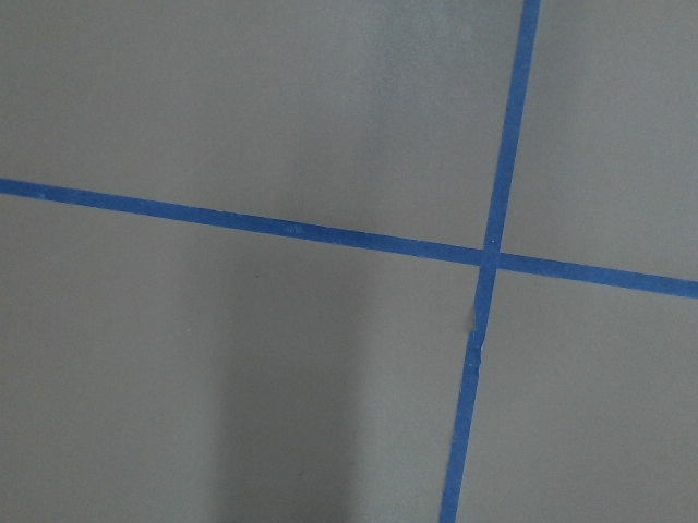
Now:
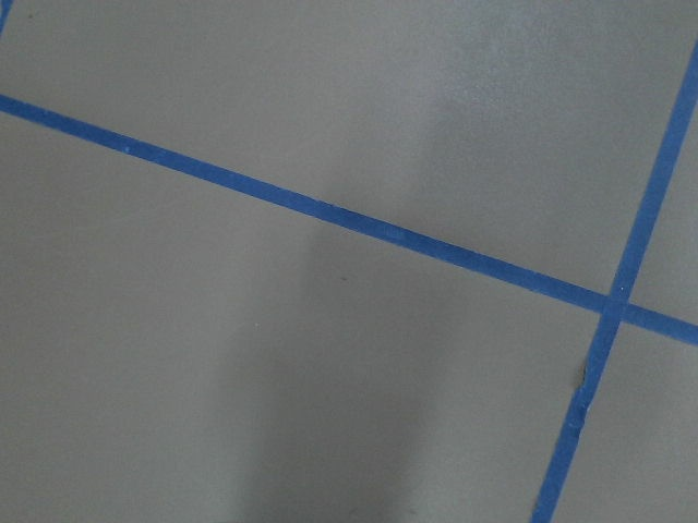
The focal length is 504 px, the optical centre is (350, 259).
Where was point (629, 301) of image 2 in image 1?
[501, 250]
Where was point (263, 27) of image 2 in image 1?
[143, 64]
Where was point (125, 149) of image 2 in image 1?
[41, 196]
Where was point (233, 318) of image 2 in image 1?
[167, 329]
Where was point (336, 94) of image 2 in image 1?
[220, 113]
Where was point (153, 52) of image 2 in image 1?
[48, 103]
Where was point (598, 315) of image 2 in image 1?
[477, 267]
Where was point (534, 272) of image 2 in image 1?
[418, 241]
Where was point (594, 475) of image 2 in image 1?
[497, 403]
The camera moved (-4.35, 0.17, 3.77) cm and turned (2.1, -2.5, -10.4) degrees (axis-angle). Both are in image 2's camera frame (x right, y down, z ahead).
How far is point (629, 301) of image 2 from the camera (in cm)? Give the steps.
Same point in image 1: (501, 250)
Lens distortion: small
Without the rotation = (501, 250) rotated by (-2.1, 2.5, 10.4) degrees = (523, 298)
Shift in x = 523 − 629 = -106 px
Pixels from centre = 523 − 350 = 173 px
Depth = (focal length × move right − pixels from centre × move ahead) ÷ shift = (504 × (-4.35) − 173 × 3.77) ÷ (-106) = (-2192.4 − 652.21) ÷ (-106) = -2844.61 ÷ (-106) = 26.8 cm
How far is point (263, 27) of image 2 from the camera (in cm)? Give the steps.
Same point in image 1: (143, 64)
Lens distortion: small
Without the rotation = (143, 64) rotated by (-2.1, 2.5, 10.4) degrees = (206, 57)
Shift in x = 206 − 263 = -57 px
Pixels from centre = 206 − 350 = -144 px
Depth = (focal length × move right − pixels from centre × move ahead) ÷ shift = (504 × (-4.35) − (-144) × 3.77) ÷ (-57) = (-2192.4 − (-542.88)) ÷ (-57) = -1649.52 ÷ (-57) = 28.9 cm
